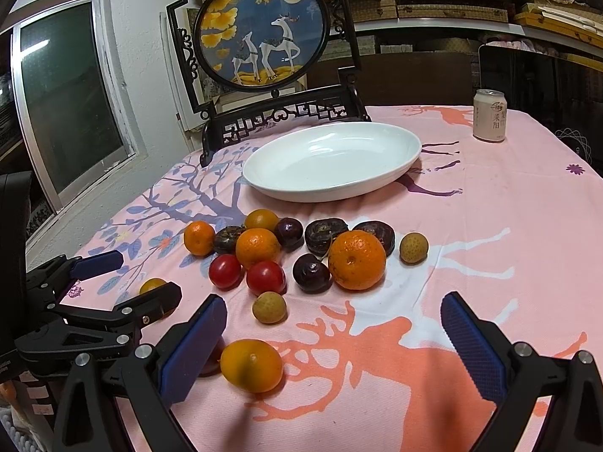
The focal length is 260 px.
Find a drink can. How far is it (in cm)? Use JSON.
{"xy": [489, 102], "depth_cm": 35.6}
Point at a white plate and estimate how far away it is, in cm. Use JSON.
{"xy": [332, 162], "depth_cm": 39.4}
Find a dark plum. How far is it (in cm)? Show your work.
Pixel: (311, 274)
Edge pixels: (296, 260), (325, 289)
Size in the image = √((325 - 296)² + (289 - 260)²) = 41 px
True size ≈ 3.3 cm
Distance = focal length · true size / size in the image = 260 · 3.3 / 41 = 20.9 cm
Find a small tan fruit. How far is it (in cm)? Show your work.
Pixel: (414, 247)
Edge pixels: (414, 232), (414, 263)
Size in the image = 263 - 232 = 31 px
True size ≈ 2.6 cm
Distance = focal length · true size / size in the image = 260 · 2.6 / 31 = 21.8 cm
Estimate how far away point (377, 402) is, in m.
0.125
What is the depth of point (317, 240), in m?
0.232
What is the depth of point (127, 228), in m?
0.364
